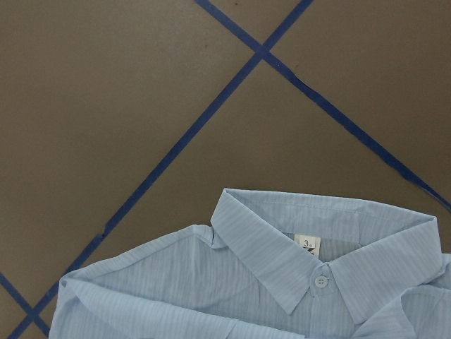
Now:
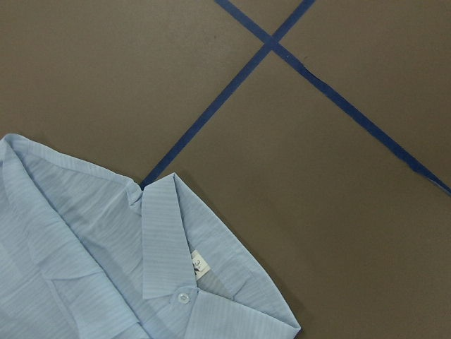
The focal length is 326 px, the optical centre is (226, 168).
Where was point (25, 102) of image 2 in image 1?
[16, 112]
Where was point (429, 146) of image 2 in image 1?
[419, 154]
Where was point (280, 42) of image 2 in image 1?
[270, 50]
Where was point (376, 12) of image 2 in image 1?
[366, 21]
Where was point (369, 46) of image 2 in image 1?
[359, 55]
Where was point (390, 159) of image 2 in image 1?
[381, 167]
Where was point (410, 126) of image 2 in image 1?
[400, 133]
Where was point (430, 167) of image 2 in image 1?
[420, 174]
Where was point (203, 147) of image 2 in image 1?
[195, 157]
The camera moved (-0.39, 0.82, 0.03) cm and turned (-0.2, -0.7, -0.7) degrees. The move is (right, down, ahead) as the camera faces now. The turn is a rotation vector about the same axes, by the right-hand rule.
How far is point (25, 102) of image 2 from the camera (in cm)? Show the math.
Same point in image 1: (16, 112)
Lens distortion: small
Without the rotation = (16, 112) rotated by (0.2, 0.7, 0.7) degrees = (22, 109)
Shift in y = 109 - 102 = 7 px, too small to triangulate
Depth: about 39.1 cm
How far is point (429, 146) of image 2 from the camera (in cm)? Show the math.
Same point in image 1: (419, 154)
Lens distortion: small
Without the rotation = (419, 154) rotated by (0.2, 0.7, 0.7) degrees = (425, 155)
Shift in y = 155 - 146 = 9 px, too small to triangulate
Depth: about 31.3 cm
